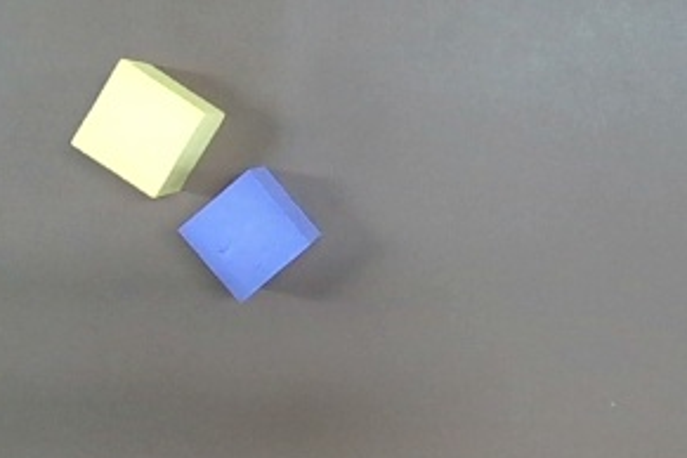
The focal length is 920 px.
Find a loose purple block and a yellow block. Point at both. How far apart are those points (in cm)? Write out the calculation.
Loose purple block: pixel (246, 234), depth ≈ 56.8 cm
Yellow block: pixel (147, 123), depth ≈ 55.4 cm
Offset in the image plane ≈ 8.8 cm
Depth offset = 56.8 − 55.4 = 1.4 cm
Straight-line distance = √(offset in the image plane² + depth offset²) = √(8.8² + 1.4²) = 8.9 cm
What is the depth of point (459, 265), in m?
0.632
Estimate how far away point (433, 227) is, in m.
0.627
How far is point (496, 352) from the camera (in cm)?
64.3
